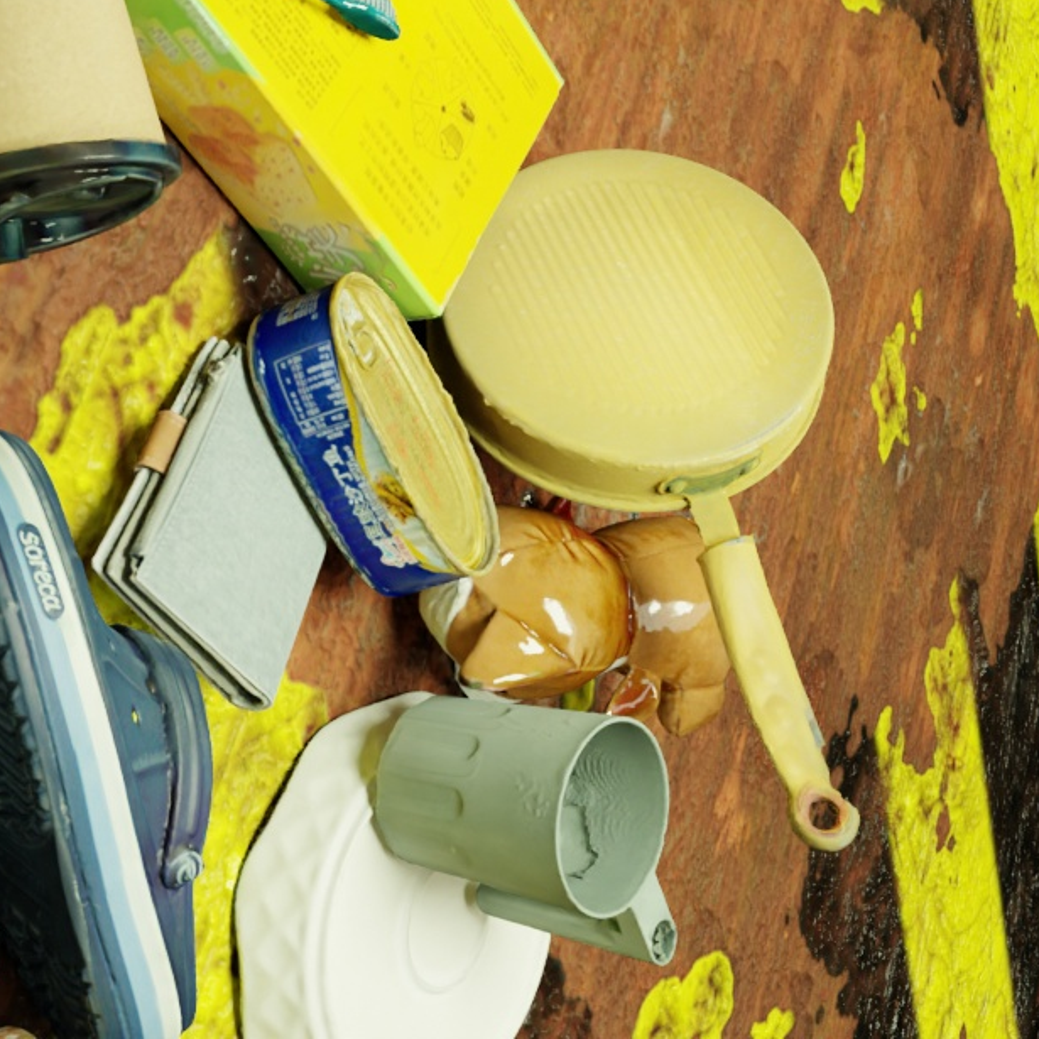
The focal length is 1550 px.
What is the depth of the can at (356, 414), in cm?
68.2
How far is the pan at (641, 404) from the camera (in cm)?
73.2
